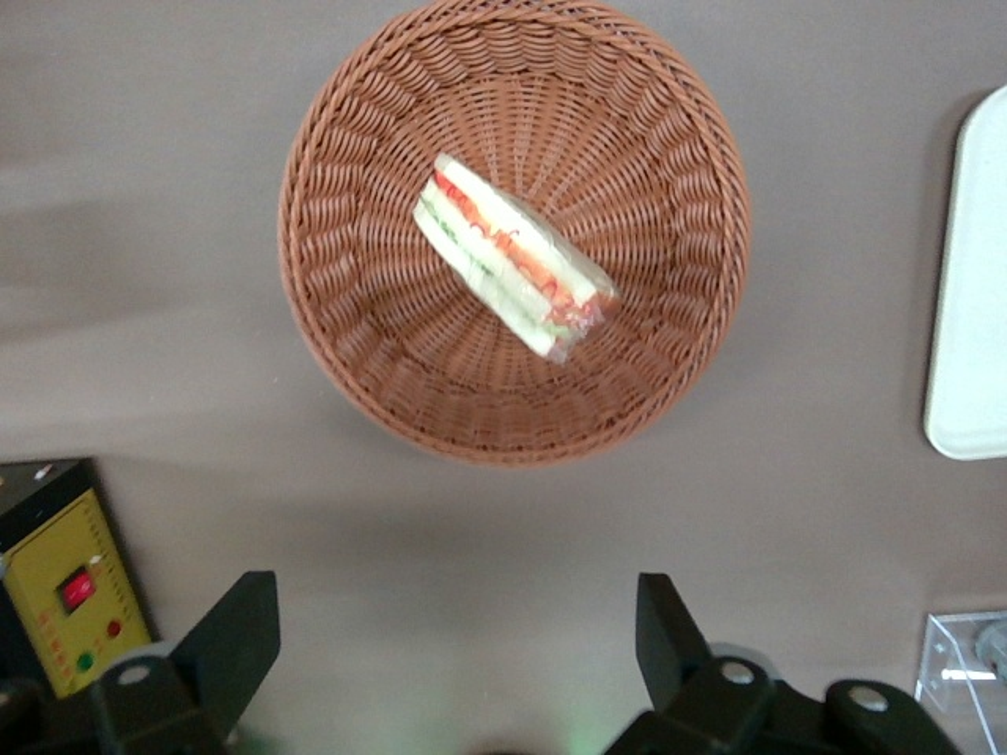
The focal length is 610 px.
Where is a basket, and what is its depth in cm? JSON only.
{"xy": [364, 362], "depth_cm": 42.8}
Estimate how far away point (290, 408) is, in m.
0.48
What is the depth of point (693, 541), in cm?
51.5
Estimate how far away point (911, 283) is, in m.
0.43
